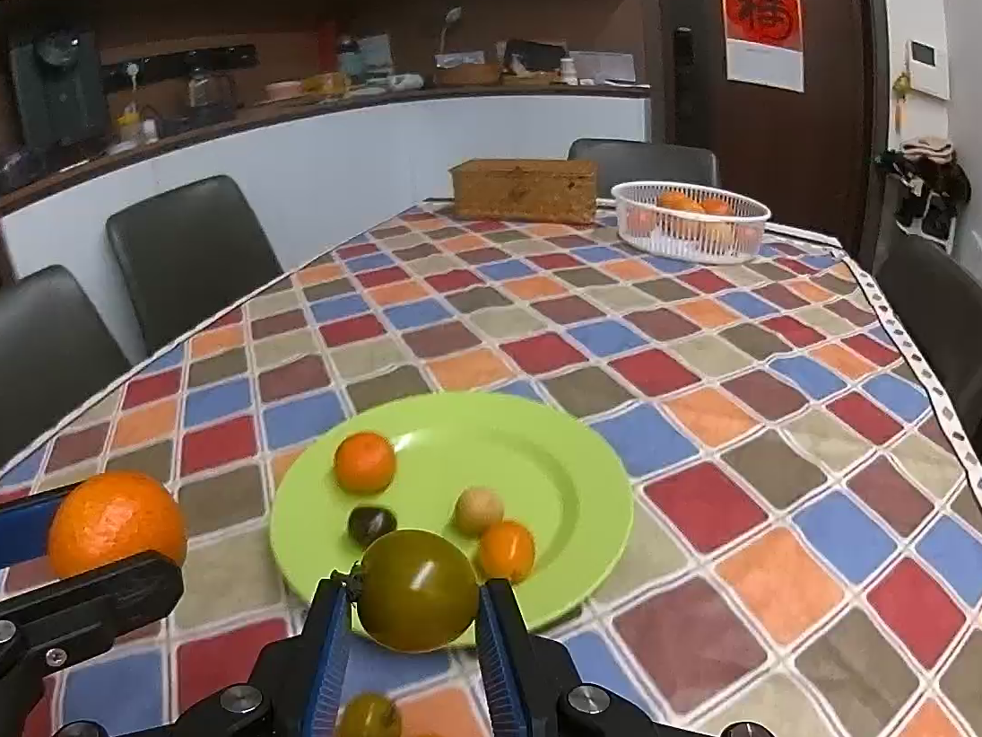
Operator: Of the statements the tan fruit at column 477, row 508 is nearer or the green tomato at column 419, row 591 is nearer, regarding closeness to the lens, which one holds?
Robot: the green tomato is nearer
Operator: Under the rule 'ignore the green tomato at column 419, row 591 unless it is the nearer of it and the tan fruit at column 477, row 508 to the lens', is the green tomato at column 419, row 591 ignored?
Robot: no
